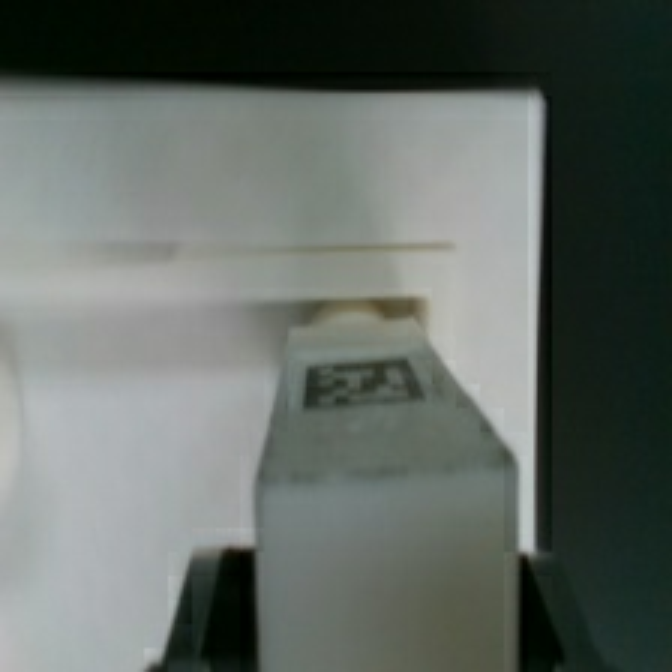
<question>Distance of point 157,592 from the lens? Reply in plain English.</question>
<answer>Along the camera's viewing axis, point 157,592 is 14.7 centimeters out.</answer>
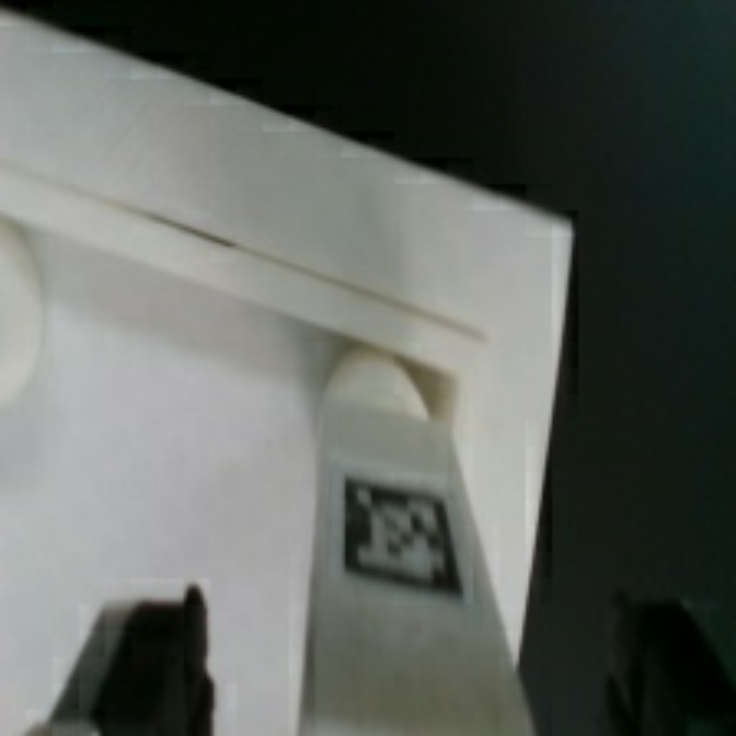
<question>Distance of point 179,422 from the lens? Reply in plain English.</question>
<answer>Along the camera's viewing axis, point 179,422 is 15.7 centimeters out.</answer>
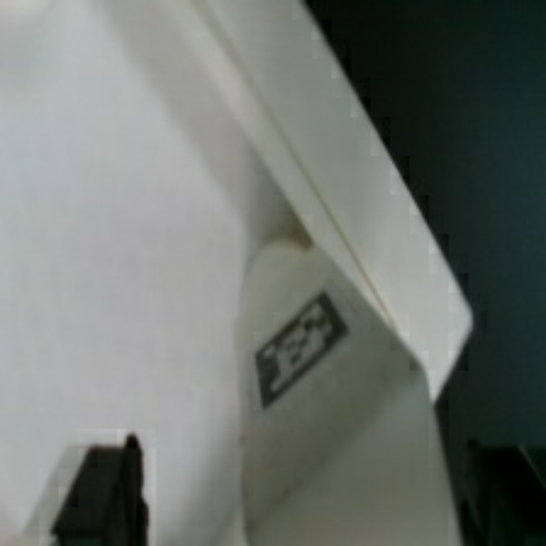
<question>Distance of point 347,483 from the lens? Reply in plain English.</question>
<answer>Along the camera's viewing axis, point 347,483 is 6.4 centimeters out.</answer>
